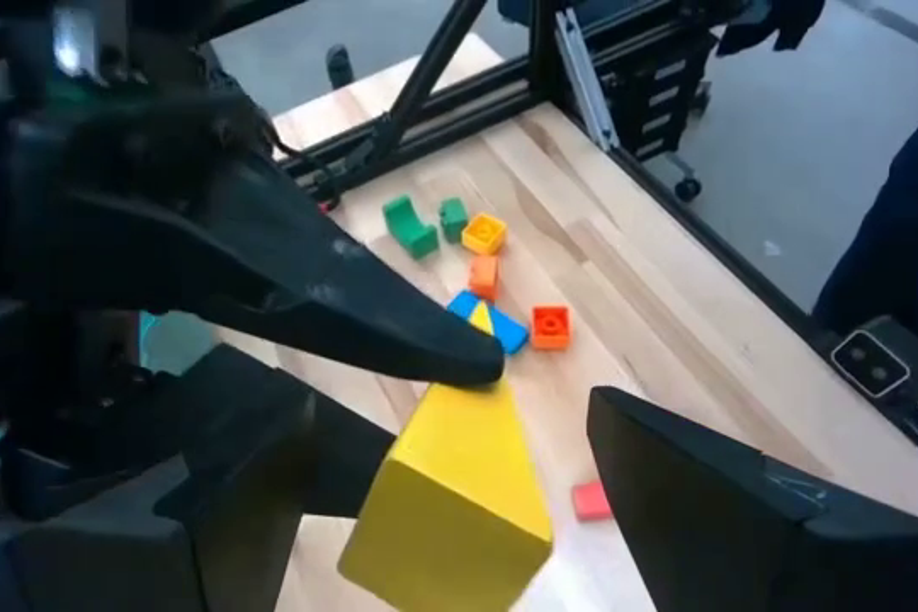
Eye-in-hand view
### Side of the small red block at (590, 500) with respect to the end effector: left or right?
right

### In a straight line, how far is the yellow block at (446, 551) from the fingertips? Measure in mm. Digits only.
33

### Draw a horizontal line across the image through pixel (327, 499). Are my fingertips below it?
no

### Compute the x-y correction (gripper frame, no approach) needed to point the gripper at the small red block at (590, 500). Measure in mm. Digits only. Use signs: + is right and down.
126, 213

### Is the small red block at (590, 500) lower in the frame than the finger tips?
yes

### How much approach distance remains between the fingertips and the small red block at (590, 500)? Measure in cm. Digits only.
23.6

